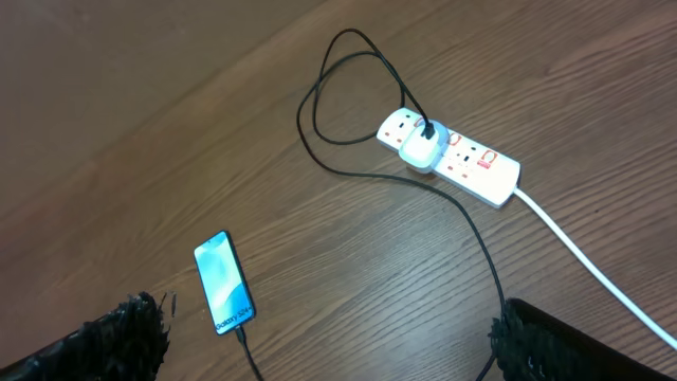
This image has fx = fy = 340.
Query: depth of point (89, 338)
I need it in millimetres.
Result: 67 mm, roughly.
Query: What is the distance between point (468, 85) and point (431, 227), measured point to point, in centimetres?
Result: I'd say 23.2 cm.
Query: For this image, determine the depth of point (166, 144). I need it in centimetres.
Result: Roughly 73.1 cm.
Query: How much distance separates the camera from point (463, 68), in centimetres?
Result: About 54.6 cm.
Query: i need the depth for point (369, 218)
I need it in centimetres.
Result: That's 52.7 cm.
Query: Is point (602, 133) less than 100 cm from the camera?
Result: yes
